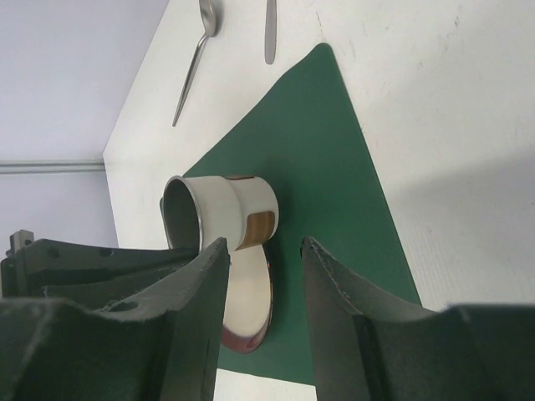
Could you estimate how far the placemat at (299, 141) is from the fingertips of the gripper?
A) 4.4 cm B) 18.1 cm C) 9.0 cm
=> B
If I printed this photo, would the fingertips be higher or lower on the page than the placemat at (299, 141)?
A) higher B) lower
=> B
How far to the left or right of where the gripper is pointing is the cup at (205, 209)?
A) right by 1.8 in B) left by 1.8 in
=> B
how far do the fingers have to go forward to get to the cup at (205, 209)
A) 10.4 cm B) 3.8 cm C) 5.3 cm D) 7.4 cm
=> D
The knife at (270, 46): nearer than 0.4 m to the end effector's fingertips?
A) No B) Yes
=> B
